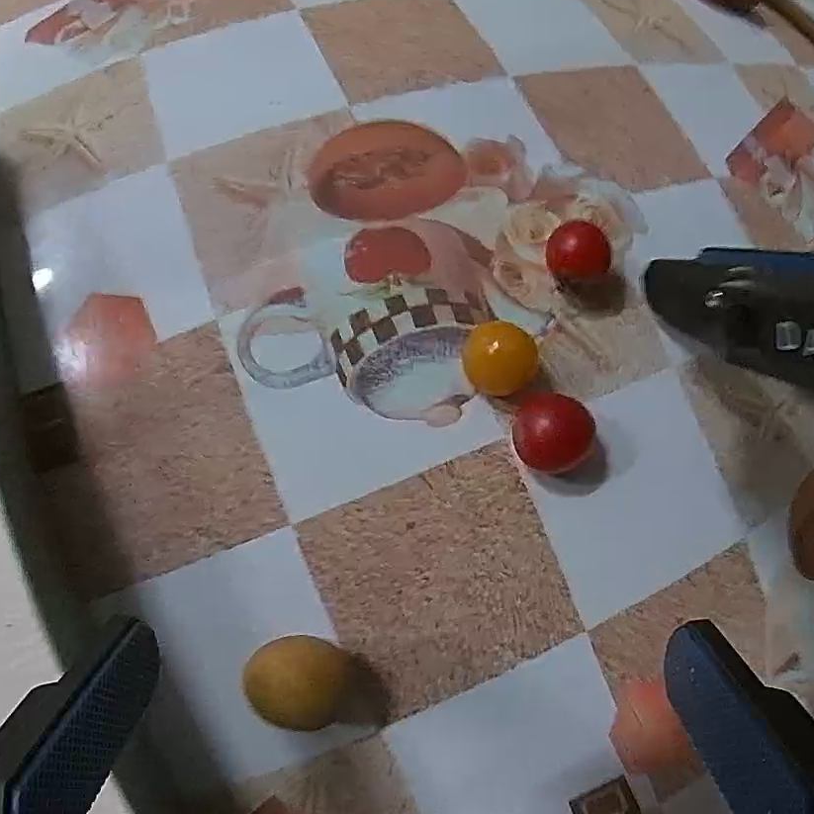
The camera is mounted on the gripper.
Prompt: Someone sees this photo directly on a screen. Which half, left or right, should they look at to find the red tomato at (553, 427)?
Response: right

Prompt: Scanning the image left to right, which of the red tomato at (553, 427) or the tan round fruit at (295, 678) would the arm reach last?
Response: the red tomato

